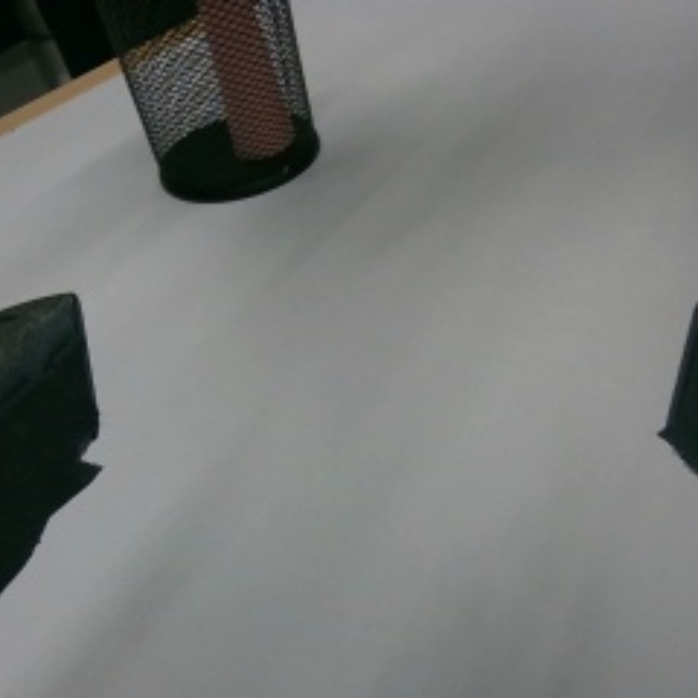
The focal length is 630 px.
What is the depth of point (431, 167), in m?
0.293
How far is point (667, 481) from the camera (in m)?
0.157
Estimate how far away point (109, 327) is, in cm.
24.3
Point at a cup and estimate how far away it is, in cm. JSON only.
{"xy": [222, 103], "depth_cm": 27.9}
